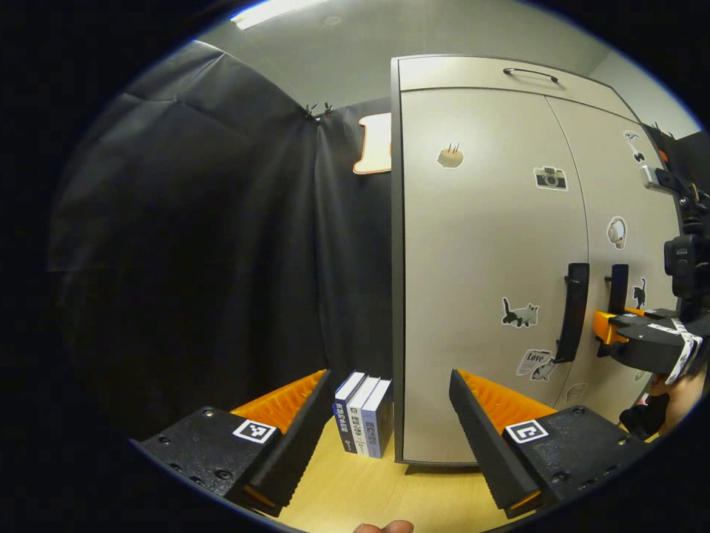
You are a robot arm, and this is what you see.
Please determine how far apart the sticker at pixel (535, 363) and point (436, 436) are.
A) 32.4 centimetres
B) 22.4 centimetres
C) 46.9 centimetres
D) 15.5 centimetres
B

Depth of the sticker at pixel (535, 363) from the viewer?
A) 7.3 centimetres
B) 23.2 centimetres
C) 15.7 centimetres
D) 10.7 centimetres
B

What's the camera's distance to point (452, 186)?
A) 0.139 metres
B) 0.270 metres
B

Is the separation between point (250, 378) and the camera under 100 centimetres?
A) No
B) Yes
B

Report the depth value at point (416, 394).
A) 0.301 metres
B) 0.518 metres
A

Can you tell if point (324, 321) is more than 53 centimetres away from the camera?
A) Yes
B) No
A

